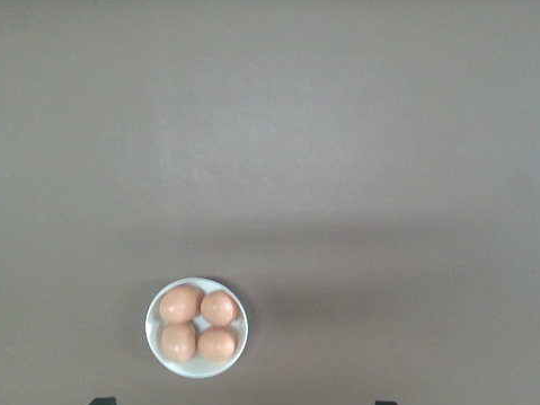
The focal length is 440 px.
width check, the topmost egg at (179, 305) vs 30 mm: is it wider Yes
